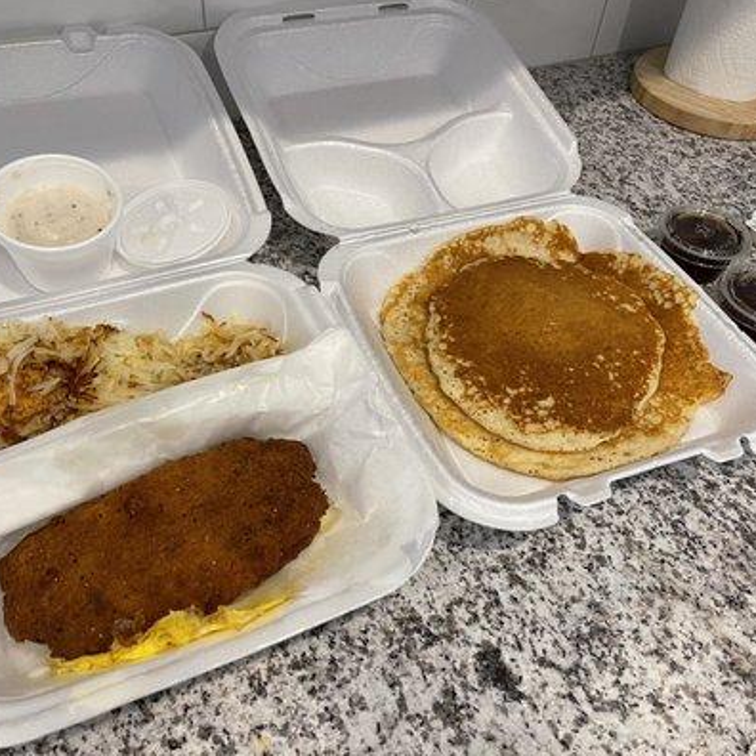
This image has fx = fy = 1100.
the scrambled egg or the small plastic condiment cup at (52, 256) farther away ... the small plastic condiment cup
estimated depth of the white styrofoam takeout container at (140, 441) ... 484 millimeters
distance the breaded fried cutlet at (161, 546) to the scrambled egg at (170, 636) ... 38 millimeters
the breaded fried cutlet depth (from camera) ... 456 millimeters
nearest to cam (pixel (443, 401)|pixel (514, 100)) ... pixel (443, 401)
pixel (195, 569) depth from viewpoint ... 454 millimeters
